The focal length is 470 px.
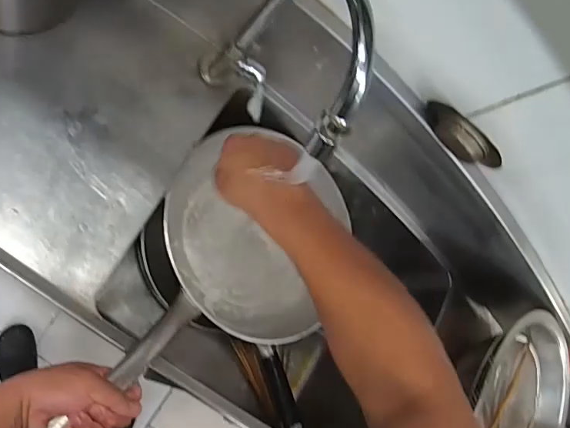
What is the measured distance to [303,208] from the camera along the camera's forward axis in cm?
42.3

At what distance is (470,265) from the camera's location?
2.438 feet

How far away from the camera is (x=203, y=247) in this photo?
0.650 m

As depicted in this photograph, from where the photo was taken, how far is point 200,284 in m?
0.618

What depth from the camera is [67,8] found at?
503 mm

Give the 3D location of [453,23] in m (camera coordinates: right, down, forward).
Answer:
(0.184, -0.194, 0.438)

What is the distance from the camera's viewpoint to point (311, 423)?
1.022 metres

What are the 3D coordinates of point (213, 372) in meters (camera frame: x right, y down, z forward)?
(-0.119, 0.275, 0.785)

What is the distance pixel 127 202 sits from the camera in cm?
50.0

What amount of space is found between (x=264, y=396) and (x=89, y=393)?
0.446 meters

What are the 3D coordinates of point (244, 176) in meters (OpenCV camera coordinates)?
(-0.038, -0.036, 0.453)

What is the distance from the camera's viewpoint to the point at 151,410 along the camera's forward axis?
124.7cm

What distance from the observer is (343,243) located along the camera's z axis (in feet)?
1.348
